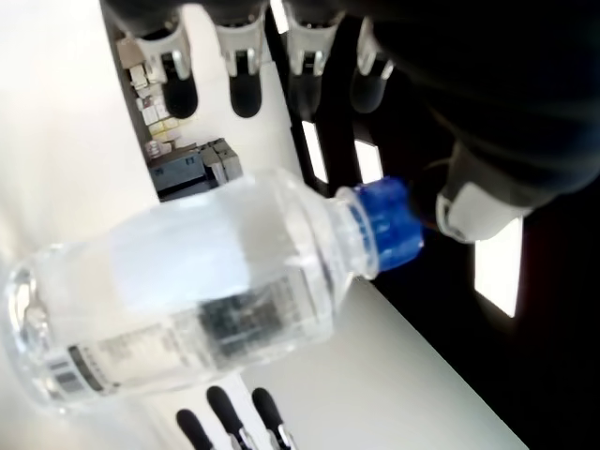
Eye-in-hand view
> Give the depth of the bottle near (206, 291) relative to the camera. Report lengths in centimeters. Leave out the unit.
9.5
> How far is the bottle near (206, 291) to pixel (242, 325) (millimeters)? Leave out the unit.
13
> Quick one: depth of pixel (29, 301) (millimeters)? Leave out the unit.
95
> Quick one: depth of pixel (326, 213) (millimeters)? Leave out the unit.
111
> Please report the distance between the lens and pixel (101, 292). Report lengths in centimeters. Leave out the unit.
9.5
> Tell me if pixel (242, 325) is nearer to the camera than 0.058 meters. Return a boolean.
False
